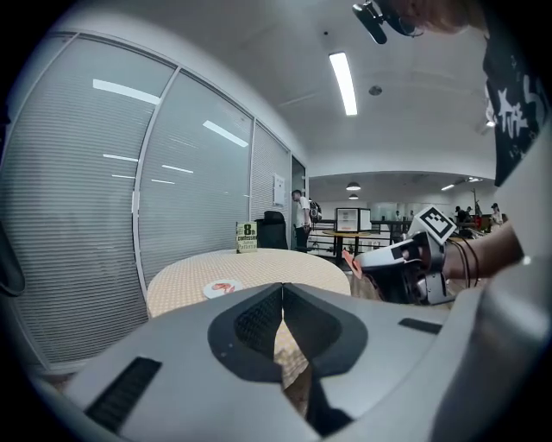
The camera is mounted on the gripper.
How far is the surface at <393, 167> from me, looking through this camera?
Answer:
I'd say 2.20 meters.
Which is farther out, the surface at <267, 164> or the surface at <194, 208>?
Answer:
My answer is the surface at <267, 164>.
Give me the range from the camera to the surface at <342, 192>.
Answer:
About 4.41 meters from the camera.
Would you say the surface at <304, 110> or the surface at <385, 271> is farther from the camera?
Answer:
That's the surface at <304, 110>.
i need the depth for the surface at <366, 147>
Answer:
2.45 meters or so.
